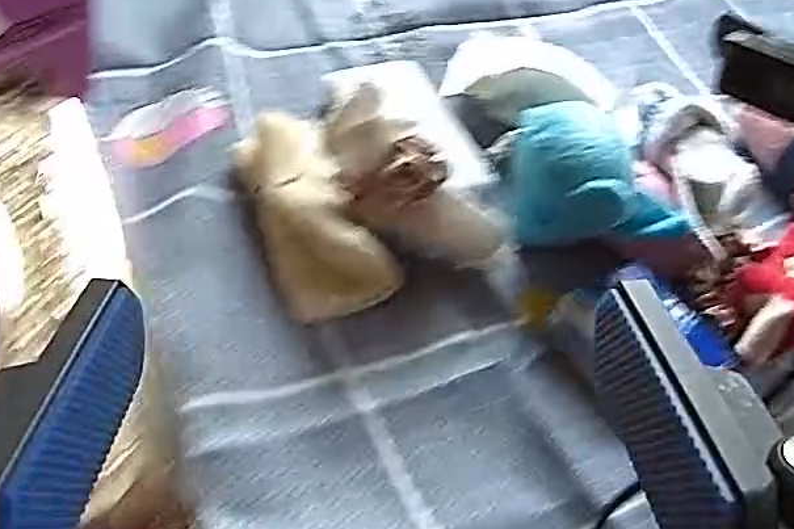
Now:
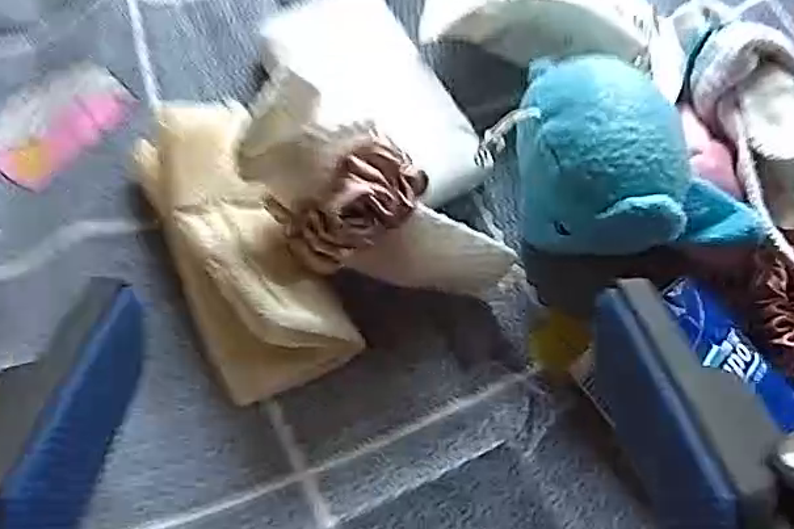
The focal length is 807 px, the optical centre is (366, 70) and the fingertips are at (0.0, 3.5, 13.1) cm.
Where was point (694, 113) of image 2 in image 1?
[645, 161]
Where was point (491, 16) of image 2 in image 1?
[497, 81]
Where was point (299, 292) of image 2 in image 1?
[357, 236]
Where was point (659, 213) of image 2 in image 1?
[610, 194]
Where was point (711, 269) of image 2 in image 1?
[656, 256]
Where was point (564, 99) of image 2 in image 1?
[548, 121]
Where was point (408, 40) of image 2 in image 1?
[435, 92]
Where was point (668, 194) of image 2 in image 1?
[617, 180]
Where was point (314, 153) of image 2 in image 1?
[377, 135]
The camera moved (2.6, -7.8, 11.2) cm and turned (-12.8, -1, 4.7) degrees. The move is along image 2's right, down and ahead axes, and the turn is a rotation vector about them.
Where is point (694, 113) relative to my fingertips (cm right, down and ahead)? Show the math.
Same point in image 1: (645, 161)
Lens distortion: noticeable, but triangulation still works here
Corrected for the turn = (645, 161) rotated by (12.8, 1, -4.7) degrees = (661, -44)
Disparity in y = -44 - 113 = -157 px
Pixels from centre = -44 - 70 = -114 px
Depth = (focal length * move down - pixels from centre * move ahead) / disparity = (807 * (-7.8) - (-114) * 11.2) / (-157) = (-6294.6 - (-1276.8)) / (-157) = -5017.8 / (-157) = 32.0 cm
Right of the camera ~ 13.8 cm
Down from the camera ~ 1.8 cm
From the fingertips = (right, down, depth) - fingertips = (13.8, 1.8, 32.0) - (0.0, 3.5, 13.1) = (13.8, -1.7, 18.9) cm
Between the fingers? no
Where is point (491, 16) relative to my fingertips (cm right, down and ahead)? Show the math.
Same point in image 1: (497, 81)
Lens distortion: small
Corrected for the turn = (497, 81) rotated by (12.8, 1, -4.7) degrees = (508, -114)
Disparity in y = -114 - 16 = -130 px
Pixels from centre = -114 - 70 = -184 px
Depth = (focal length * move down - pixels from centre * move ahead) / disparity = (807 * (-7.8) - (-184) * 11.2) / (-130) = (-6294.6 - (-2060.8)) / (-130) = -4233.8 / (-130) = 32.6 cm
Right of the camera = (x - centre x) * depth / focal length = (491 - 366) * 32.6 / 807 = 5.0 cm
Down from the camera = (y - centre y) * depth / focal length = (16 - 70) * 32.6 / 807 = -2.2 cm
From the fingertips = (right, down, depth) - fingertips = (5.0, -2.2, 32.6) - (0.0, 3.5, 13.1) = (5.0, -5.7, 19.5) cm
Between the fingers? no
